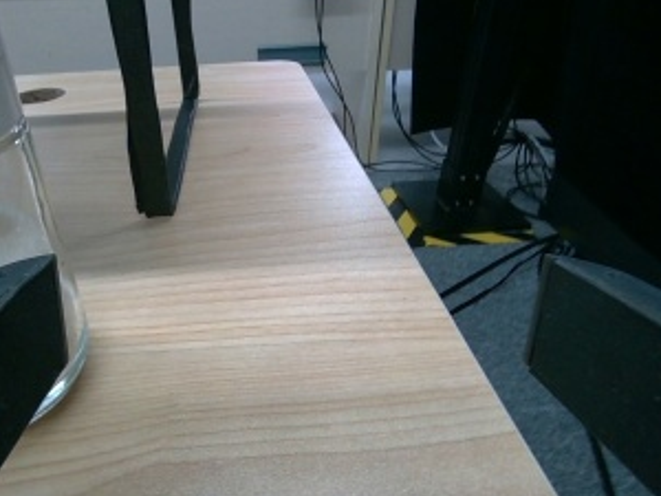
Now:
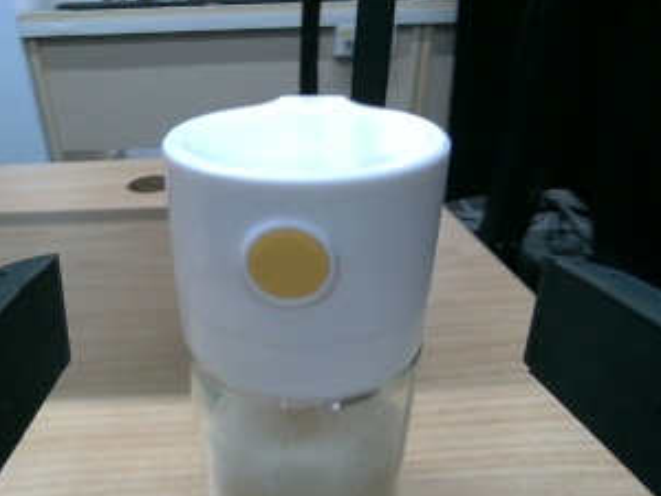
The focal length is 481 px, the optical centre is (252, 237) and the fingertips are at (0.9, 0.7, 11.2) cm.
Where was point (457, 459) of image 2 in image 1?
[198, 331]
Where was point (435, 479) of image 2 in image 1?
[163, 349]
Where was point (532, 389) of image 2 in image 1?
[319, 268]
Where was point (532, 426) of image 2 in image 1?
[296, 300]
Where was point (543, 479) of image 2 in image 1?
[275, 348]
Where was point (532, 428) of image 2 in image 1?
[295, 302]
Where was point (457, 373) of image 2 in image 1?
[246, 255]
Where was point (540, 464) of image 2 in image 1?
[285, 334]
